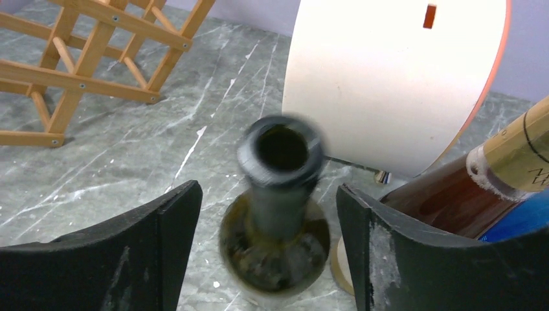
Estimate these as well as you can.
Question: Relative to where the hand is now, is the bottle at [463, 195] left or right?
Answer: right

